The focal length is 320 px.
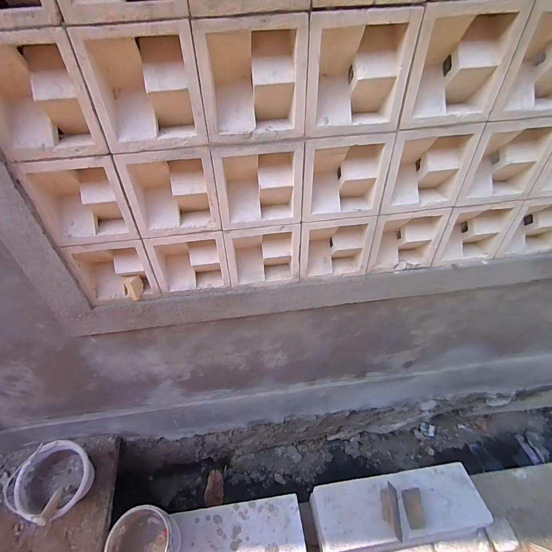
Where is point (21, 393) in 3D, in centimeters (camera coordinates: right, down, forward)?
(-86.7, 40.2, 101.9)

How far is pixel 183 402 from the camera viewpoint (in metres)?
1.194

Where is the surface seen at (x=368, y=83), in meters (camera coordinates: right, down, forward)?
(0.191, -0.398, 0.692)

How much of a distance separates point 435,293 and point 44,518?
56.25 inches

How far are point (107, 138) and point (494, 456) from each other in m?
2.155

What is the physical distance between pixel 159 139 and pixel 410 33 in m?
0.499

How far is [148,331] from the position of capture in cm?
95.9

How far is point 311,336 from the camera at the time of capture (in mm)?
1076

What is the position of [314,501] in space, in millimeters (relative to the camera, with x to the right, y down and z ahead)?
(135, 796, 1070)

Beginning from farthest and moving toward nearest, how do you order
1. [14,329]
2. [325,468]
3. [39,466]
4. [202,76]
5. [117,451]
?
[325,468]
[117,451]
[39,466]
[14,329]
[202,76]

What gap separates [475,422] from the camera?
1.674 metres

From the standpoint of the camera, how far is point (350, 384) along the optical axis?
4.311 ft

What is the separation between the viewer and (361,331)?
1103 mm

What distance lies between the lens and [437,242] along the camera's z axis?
91.2 centimetres

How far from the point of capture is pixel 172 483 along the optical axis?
1451 millimetres

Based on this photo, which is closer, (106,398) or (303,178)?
(303,178)

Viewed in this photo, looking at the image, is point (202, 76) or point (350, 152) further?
point (350, 152)

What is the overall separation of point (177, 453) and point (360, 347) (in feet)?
3.206

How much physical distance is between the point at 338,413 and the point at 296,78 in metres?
1.287

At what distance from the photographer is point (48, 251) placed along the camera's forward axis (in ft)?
2.369

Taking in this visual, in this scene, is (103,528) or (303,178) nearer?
(303,178)

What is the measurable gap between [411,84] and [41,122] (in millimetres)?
707

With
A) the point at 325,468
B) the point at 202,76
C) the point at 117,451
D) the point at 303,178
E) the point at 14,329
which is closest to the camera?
the point at 202,76
